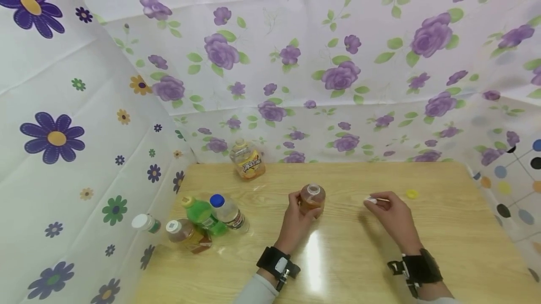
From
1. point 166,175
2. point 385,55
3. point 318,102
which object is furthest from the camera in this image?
point 166,175

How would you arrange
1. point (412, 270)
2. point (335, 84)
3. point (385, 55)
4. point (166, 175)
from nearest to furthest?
point (412, 270) → point (385, 55) → point (335, 84) → point (166, 175)

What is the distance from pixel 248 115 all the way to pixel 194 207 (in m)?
0.326

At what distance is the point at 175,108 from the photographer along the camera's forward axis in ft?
1.988

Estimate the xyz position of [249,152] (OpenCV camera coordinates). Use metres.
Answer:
(-0.083, -0.001, 0.745)

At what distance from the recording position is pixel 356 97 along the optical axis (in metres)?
0.550

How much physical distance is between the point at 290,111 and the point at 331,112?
11.8 centimetres

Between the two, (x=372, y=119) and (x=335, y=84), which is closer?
(x=335, y=84)

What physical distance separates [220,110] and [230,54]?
0.183 meters

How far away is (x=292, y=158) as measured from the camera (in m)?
0.777

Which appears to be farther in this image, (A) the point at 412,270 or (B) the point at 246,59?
(B) the point at 246,59

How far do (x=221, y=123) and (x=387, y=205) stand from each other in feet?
1.781

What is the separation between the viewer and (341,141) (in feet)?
2.271

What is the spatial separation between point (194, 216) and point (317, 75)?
1.640 feet

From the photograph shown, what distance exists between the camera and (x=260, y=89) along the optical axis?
1.827 ft

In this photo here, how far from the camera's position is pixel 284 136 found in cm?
69.9

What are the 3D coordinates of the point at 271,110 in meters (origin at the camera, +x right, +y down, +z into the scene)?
(-0.003, -0.138, 0.613)

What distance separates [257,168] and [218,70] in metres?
0.364

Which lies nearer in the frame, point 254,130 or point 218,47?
point 218,47

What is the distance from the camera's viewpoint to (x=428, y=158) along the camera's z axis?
726 mm

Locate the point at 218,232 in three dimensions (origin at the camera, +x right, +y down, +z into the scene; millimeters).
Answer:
(-166, 274, 643)

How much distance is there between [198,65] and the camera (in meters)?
0.517

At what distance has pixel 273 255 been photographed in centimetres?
46.1
